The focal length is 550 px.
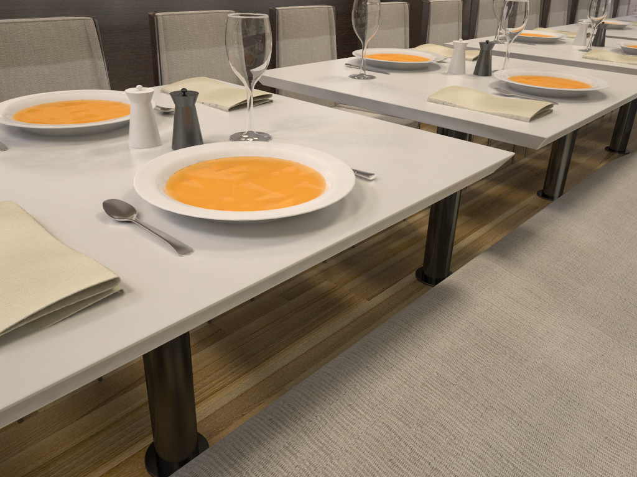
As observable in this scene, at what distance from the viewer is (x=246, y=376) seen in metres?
1.57

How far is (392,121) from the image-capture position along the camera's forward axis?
2325 millimetres

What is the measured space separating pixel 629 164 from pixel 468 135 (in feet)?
1.71

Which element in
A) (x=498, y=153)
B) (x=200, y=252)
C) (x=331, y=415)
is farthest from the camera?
(x=498, y=153)

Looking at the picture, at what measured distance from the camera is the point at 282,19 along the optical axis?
2266 millimetres

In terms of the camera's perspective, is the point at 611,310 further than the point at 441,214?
No

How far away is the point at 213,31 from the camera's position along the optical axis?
203 cm

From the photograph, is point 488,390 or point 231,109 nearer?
point 488,390

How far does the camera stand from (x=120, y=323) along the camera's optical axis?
527 millimetres

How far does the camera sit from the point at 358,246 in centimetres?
231

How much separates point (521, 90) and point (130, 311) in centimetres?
135

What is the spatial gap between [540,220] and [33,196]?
1114 mm

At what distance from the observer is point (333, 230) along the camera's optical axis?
2.37 ft

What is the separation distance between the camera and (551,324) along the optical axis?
103 centimetres

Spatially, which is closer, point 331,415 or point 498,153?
point 331,415

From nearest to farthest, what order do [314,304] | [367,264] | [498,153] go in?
1. [498,153]
2. [314,304]
3. [367,264]

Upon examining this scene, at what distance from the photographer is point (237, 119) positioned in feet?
3.96

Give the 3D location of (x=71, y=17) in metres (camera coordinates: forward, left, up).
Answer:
(1.67, 0.75, 0.60)

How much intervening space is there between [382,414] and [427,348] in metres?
0.17

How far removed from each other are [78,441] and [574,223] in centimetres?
134

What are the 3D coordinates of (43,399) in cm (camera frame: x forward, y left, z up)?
(47, 23, -16)

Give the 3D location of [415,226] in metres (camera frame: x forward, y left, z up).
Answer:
(2.51, -0.44, -0.05)

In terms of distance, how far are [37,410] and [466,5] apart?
3949 mm
